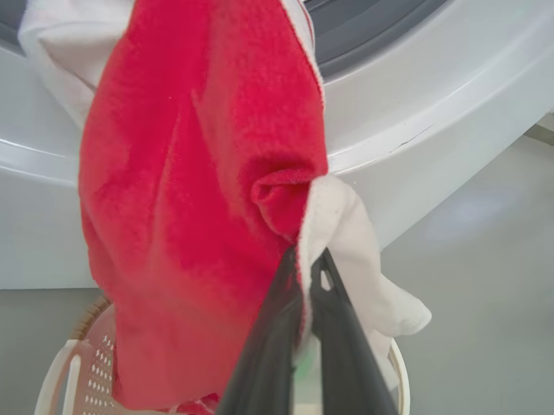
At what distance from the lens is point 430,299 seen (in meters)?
0.548

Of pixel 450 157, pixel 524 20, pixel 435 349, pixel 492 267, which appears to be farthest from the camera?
pixel 492 267

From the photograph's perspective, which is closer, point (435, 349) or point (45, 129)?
point (45, 129)

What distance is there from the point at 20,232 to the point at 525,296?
36.16 inches

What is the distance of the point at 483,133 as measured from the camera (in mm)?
220

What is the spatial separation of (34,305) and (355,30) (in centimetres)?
42.4

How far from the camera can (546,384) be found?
1.697ft

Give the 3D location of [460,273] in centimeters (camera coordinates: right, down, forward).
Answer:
(40.9, 14.9, 61.6)

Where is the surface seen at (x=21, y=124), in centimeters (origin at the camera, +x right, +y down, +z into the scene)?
(-15.1, -5.0, 18.7)

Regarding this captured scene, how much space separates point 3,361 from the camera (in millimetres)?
319

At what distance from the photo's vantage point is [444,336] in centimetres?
50.8

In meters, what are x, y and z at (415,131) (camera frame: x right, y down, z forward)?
(0.106, -0.059, 0.214)

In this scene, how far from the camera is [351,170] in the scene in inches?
9.35

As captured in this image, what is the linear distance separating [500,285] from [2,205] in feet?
2.792

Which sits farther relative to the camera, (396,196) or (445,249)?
(445,249)

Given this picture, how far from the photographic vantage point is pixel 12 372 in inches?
12.47

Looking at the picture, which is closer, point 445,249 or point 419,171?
point 419,171

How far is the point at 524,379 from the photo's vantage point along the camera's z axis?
508 mm

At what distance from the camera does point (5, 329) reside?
1.097 feet

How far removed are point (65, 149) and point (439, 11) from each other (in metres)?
0.249

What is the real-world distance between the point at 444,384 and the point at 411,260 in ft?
0.743

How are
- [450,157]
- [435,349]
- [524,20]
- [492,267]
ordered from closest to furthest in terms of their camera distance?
[524,20], [450,157], [435,349], [492,267]

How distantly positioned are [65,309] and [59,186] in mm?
216
